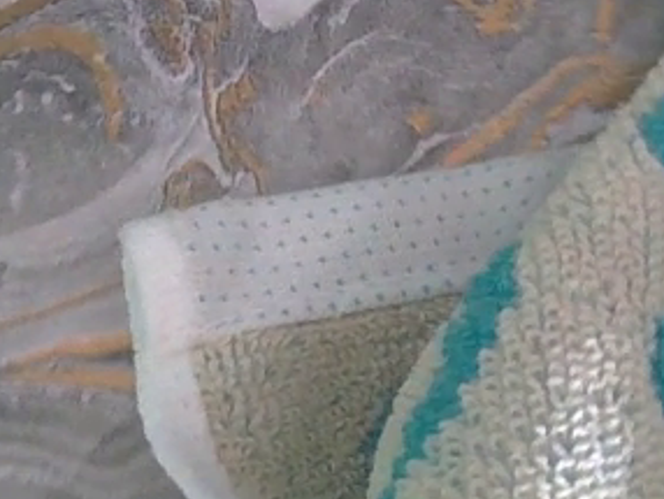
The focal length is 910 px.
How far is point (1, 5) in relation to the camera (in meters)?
0.105

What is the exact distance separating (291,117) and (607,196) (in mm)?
37

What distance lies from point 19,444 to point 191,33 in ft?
0.162

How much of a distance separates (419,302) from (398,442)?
0.080ft

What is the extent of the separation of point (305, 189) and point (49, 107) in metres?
0.030

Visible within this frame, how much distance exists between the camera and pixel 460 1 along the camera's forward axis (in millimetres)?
107

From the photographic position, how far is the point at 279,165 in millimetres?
104

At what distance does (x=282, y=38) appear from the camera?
106mm

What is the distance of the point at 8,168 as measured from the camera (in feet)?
0.339

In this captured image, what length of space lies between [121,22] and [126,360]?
1.49 inches

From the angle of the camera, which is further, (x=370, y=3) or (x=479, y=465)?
(x=370, y=3)

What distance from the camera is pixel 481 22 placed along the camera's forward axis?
0.350ft

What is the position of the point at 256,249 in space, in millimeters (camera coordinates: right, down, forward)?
(-8, 0, 101)

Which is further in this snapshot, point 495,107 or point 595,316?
point 495,107

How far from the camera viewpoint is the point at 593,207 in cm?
8.8

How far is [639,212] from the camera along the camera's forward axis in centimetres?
8.8

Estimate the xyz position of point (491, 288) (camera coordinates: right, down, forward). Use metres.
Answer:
(0.015, 0.004, 0.085)

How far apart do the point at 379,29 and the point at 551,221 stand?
0.033 meters

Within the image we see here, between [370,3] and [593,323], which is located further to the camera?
[370,3]

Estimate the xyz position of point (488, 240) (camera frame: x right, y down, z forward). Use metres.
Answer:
(0.018, -0.001, 0.102)

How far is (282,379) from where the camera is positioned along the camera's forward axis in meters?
0.097
